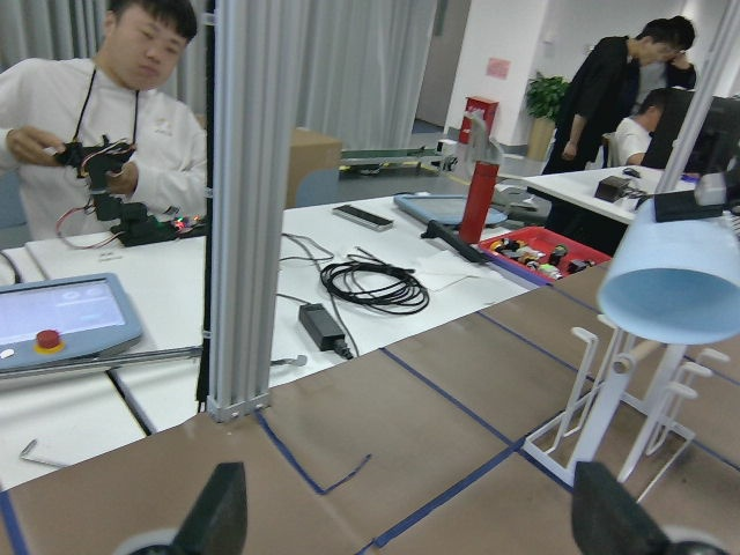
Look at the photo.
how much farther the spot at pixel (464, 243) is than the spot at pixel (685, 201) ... 37.6 inches.
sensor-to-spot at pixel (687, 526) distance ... 23.1 inches.
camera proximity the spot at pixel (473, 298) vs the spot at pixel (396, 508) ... The spot at pixel (396, 508).
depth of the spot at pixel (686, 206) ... 16.3 inches.
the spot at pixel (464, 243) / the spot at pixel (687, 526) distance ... 34.2 inches.
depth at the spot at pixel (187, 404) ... 28.3 inches.
